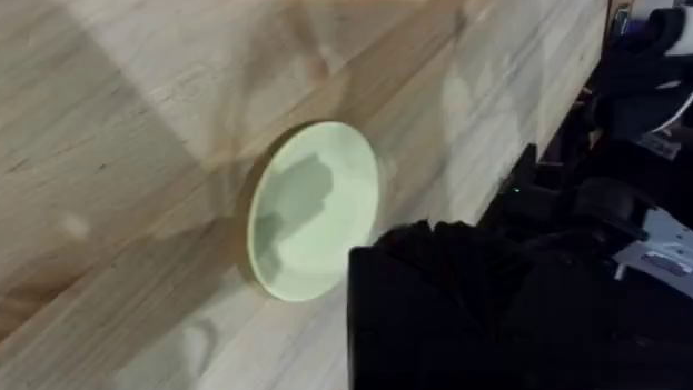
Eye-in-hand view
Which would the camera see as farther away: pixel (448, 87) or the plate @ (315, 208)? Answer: pixel (448, 87)
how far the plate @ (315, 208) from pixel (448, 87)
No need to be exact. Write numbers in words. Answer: one hundred eighty-six millimetres
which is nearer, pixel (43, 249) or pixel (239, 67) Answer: pixel (43, 249)
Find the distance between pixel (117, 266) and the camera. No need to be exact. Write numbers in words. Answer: one hundred sixty-nine millimetres
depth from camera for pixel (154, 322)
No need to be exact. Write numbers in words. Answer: one hundred eighty-eight millimetres
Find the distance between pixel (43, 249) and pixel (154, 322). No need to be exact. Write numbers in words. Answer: sixty-one millimetres
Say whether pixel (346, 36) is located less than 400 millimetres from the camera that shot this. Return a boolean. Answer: true
